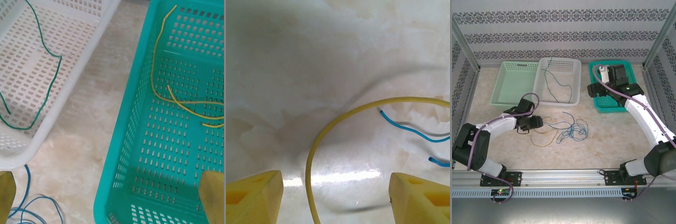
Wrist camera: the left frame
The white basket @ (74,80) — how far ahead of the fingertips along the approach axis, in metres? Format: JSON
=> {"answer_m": 0.17}
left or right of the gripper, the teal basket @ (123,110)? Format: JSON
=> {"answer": "right"}
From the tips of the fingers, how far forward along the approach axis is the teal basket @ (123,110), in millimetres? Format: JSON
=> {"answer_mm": 142}
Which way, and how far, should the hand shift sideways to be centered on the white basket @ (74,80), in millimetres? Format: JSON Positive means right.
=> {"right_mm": -41}
